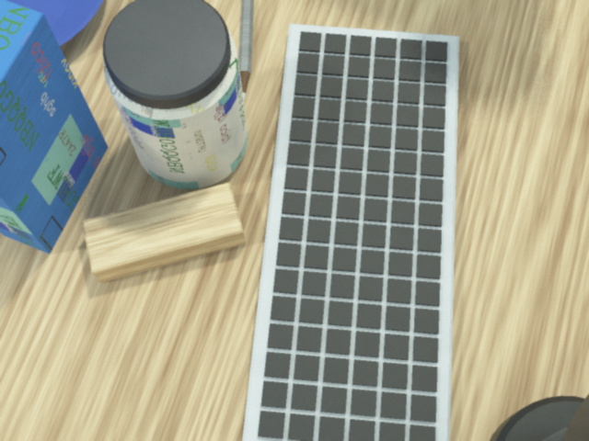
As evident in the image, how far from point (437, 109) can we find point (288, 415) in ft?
0.800

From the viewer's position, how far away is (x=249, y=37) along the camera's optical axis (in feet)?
2.093

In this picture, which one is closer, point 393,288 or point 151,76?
point 151,76

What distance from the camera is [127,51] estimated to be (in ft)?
1.612

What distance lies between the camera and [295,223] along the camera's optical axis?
572 mm

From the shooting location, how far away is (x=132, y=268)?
0.566 metres

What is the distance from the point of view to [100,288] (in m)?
0.574

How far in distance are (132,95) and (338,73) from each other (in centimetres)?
18.6

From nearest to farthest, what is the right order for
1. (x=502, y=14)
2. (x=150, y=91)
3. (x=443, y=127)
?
(x=150, y=91) → (x=443, y=127) → (x=502, y=14)

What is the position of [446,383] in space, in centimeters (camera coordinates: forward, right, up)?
(53.4, 9.8, -10.5)

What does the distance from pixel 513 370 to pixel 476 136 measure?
175 millimetres

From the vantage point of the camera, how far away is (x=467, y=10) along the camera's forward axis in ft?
2.149

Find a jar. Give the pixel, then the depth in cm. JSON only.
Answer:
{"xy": [178, 90], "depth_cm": 48.2}

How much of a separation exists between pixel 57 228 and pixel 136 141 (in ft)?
0.291

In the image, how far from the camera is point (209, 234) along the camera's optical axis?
56.0 cm

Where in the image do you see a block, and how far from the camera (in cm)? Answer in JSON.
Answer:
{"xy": [163, 232], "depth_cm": 56.1}

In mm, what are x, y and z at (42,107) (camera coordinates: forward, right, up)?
(496, -151, 68)

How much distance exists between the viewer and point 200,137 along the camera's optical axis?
0.526 meters

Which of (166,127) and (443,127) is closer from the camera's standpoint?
(166,127)
